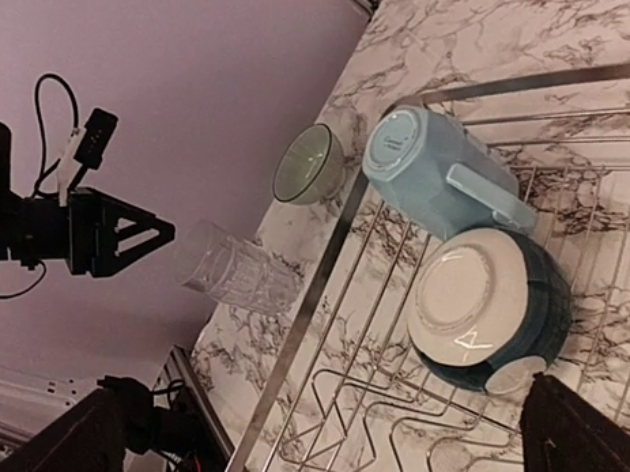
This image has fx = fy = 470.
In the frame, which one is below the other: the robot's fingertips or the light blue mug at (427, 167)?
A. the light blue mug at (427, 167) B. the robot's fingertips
B
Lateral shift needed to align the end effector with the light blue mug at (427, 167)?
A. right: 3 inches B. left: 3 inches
A
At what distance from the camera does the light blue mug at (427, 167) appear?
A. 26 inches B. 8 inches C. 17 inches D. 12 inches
D
